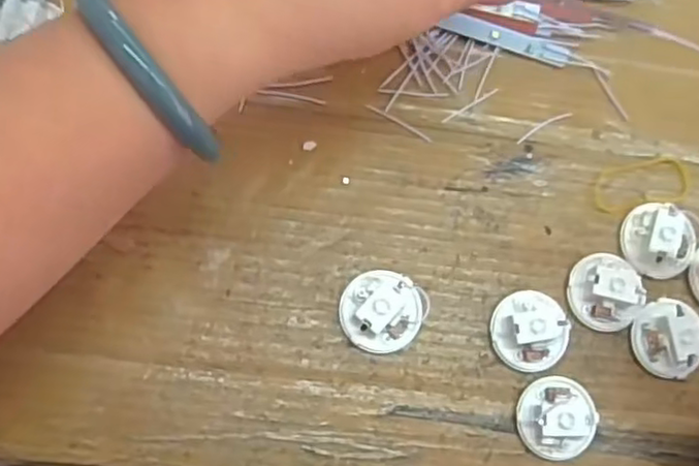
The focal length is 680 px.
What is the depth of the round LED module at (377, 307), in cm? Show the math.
Edges: (337, 311), (428, 311)
Actual size ≈ 4.2 cm
Size in the image = 428 − 337 = 91 px
Distance = focal length × actual size ÷ size in the image = 680 × 4.2 ÷ 91 = 31.4 cm
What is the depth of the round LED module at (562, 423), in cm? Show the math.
Edges: (556, 375), (556, 461)
Actual size ≈ 4.1 cm
Size in the image = 461 − 375 = 86 px
Distance = focal length × actual size ÷ size in the image = 680 × 4.1 ÷ 86 = 32.4 cm
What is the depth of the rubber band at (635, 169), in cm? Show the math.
Edges: (591, 193), (689, 176)
Actual size ≈ 5.1 cm
Size in the image = √((689 − 591)² + (193 − 176)²) = 99 px
Distance = focal length × actual size ÷ size in the image = 680 × 5.1 ÷ 99 = 35.0 cm
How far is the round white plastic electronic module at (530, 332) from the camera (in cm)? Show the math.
Edges: (530, 290), (530, 374)
Actual size ≈ 4.1 cm
Size in the image = 374 − 290 = 84 px
Distance = focal length × actual size ÷ size in the image = 680 × 4.1 ÷ 84 = 33.2 cm
